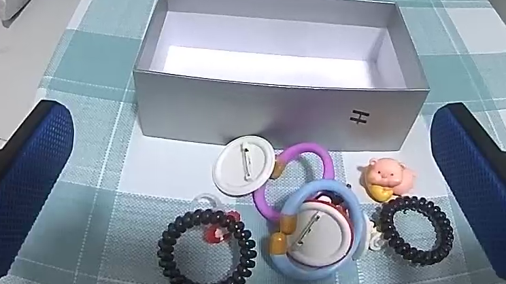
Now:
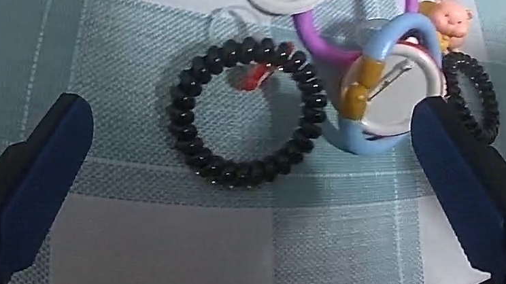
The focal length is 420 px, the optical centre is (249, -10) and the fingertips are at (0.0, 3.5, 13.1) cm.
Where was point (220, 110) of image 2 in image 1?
[196, 254]
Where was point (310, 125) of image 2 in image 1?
[246, 260]
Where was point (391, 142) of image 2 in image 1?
[330, 269]
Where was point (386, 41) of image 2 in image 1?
[293, 202]
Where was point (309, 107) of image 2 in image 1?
[243, 249]
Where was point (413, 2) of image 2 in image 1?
[329, 171]
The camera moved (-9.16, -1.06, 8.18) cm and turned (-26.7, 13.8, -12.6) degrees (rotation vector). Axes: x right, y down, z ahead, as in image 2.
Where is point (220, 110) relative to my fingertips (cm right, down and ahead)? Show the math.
Same point in image 1: (196, 254)
Lens distortion: too large to triangulate
Depth by eye ≈ 14.4 cm
Right of the camera = (x − centre x) × depth ÷ focal length = (220 − 249) × 14.4 ÷ 420 = -1.0 cm
Down from the camera = (y − centre y) × depth ÷ focal length = (110 − (-10)) × 14.4 ÷ 420 = 4.1 cm
Offset = (right, down, depth) − fingertips = (-1.0, 4.1, 14.4) − (0.0, 3.5, 13.1) = (-1.0, 0.6, 1.3) cm
Between the fingers? maybe
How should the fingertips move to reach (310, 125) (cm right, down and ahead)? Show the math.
Same point in image 1: (246, 260)
Lens distortion: large, but it has little effect on this depth
Corrected for the turn = (246, 260) rotated by (26.7, -13.8, 12.6) degrees = (118, 24)
Disparity in x = 118 − 310 = -192 px
Pixels from centre = 118 − 249 = -131 px
Depth = (focal length × move right − pixels from centre × move ahead) ÷ disparity = (420 × (-9.16) − (-131) × 8.18) ÷ (-192) = (-3847.2 − (-1071.58)) ÷ (-192) = -2775.62 ÷ (-192) = 14.5 cm
Right of the camera ≈ 2.2 cm
Down from the camera ≈ 4.9 cm
Offset = (right, down, depth) − fingertips = (2.2, 4.9, 14.5) − (0.0, 3.5, 13.1) = (2.2, 1.4, 1.4) cm
Between the fingers? maybe
